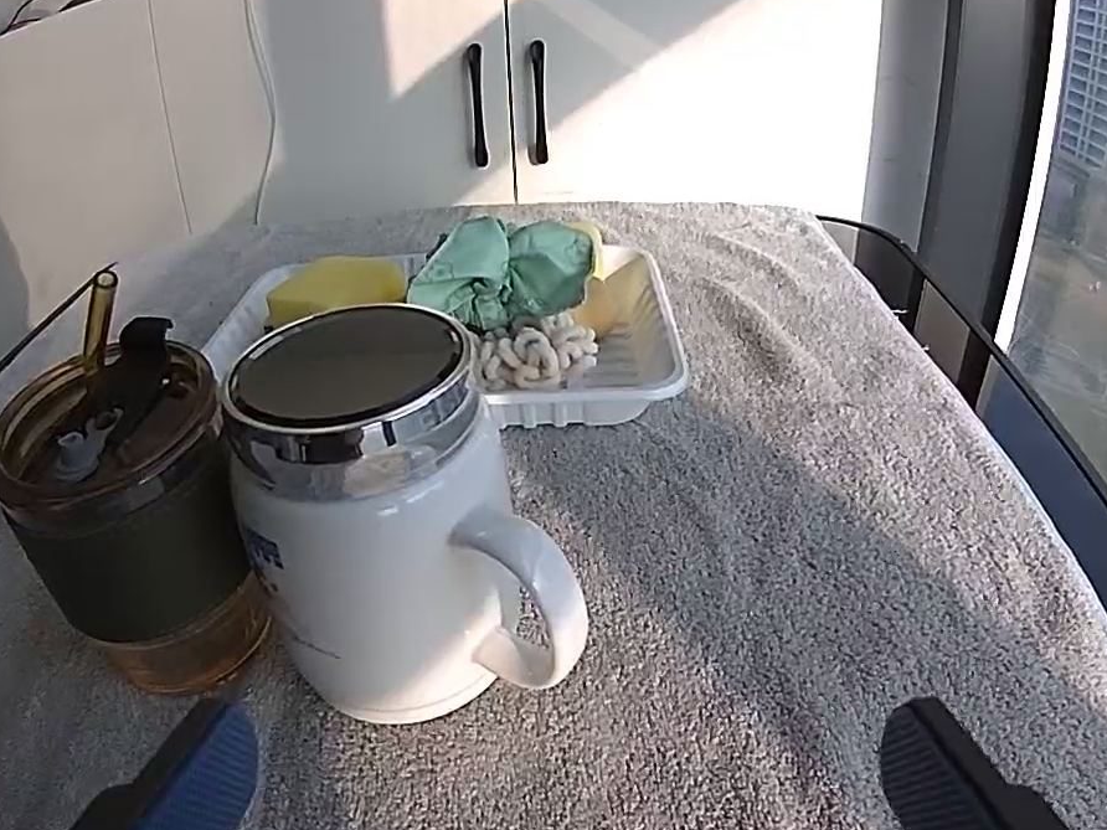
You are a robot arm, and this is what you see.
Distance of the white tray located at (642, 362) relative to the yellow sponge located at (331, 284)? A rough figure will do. 19 cm
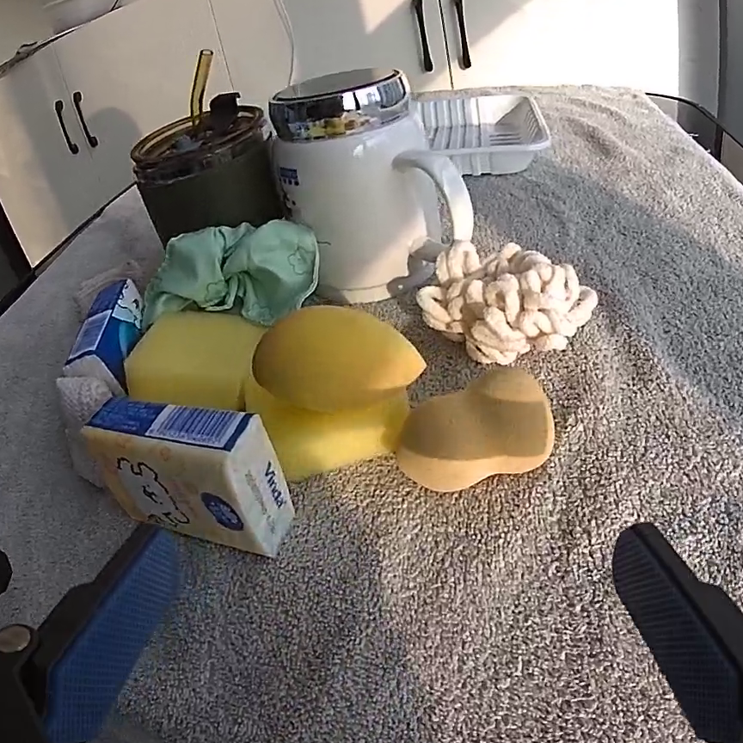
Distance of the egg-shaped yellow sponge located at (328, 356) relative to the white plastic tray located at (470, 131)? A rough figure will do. 43 cm
